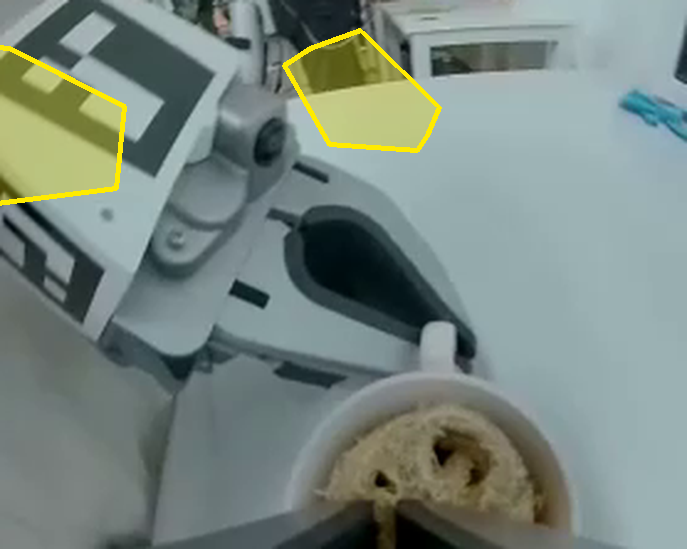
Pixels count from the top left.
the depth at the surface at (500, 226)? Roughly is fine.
approx. 0.31 m
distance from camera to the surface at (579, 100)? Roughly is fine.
approx. 0.49 m
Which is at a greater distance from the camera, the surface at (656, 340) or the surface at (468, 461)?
the surface at (656, 340)
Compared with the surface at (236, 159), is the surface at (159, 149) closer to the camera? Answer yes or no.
yes
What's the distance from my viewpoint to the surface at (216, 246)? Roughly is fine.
approx. 0.12 m
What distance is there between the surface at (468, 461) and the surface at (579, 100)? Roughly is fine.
approx. 0.61 m
